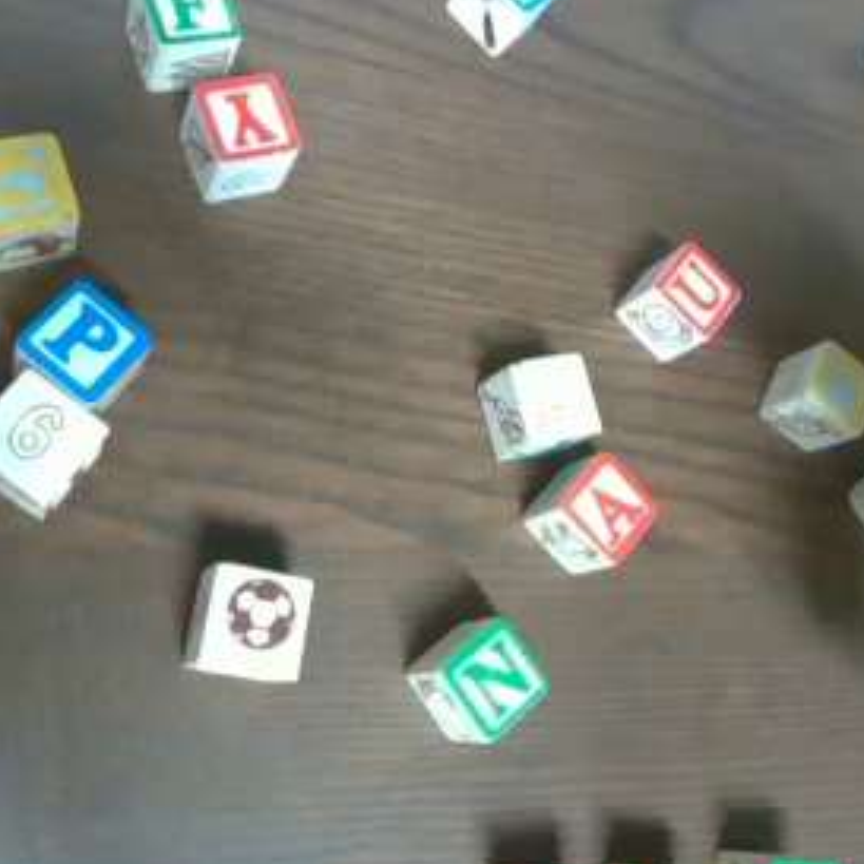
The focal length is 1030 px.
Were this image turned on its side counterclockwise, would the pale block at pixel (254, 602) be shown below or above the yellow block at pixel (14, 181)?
Above.

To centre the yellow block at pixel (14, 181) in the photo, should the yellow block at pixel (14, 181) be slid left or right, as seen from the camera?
Right.

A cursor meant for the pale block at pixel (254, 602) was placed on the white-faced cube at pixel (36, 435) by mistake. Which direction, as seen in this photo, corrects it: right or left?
Right.

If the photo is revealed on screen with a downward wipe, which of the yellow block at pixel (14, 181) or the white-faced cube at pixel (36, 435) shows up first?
The yellow block.

